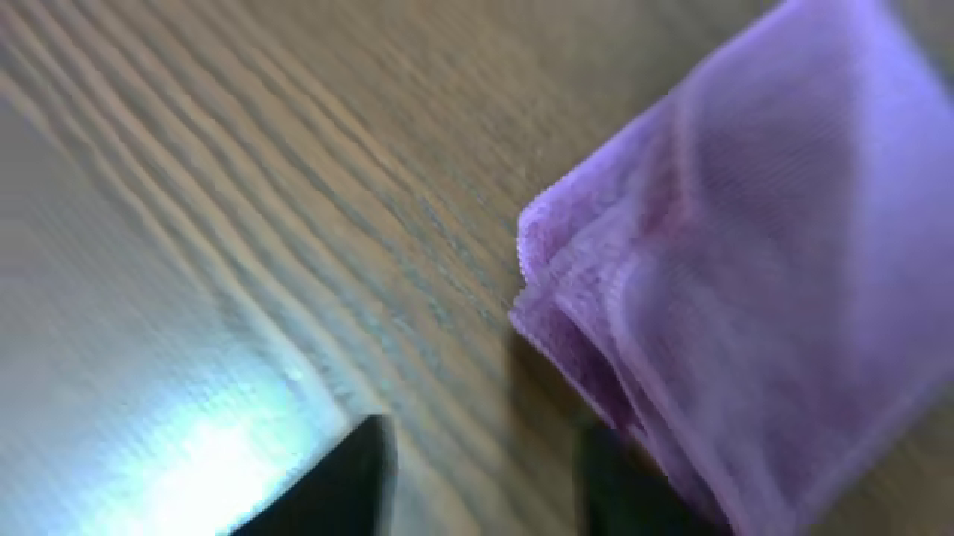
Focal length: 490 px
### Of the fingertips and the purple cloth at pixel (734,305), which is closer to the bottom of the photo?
The fingertips are nearer the bottom of the photo than the purple cloth at pixel (734,305).

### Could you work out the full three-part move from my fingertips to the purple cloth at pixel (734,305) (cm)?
7.2 cm to the right, 0.4 cm up and 4.6 cm forward from the fingertips.

